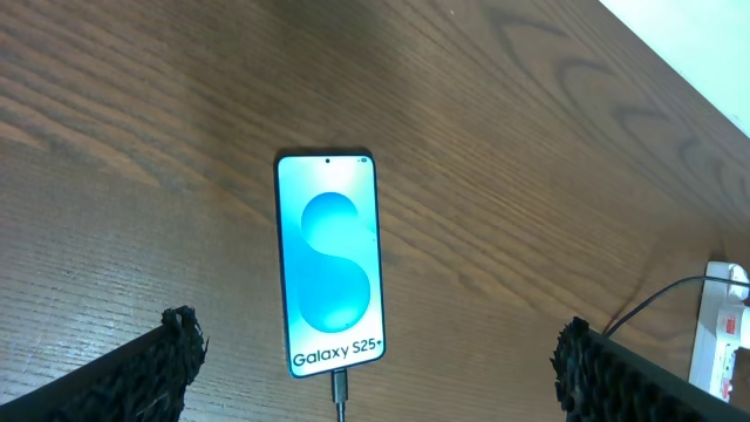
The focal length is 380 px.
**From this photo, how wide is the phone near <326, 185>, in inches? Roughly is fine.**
3 in

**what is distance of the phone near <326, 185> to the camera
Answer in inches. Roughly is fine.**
11 in

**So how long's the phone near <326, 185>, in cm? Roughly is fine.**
16 cm

